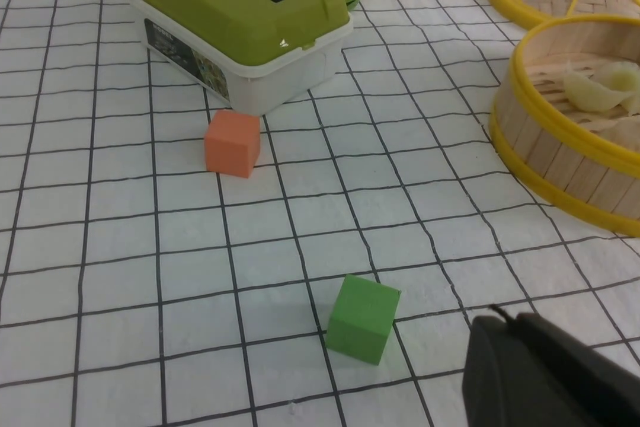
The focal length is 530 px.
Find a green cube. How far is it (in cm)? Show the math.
Position in the image: (361, 318)
Edge pixels: (349, 356), (375, 281)
Apparent size = √((375 - 349)² + (356 - 281)²) = 79 px
Actual size ≈ 4.8 cm
Depth = focal length × actual size / apparent size = 530 × 4.8 / 79 = 32.2 cm
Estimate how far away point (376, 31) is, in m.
0.608
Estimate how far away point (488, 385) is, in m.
0.101
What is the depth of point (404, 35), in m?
0.606
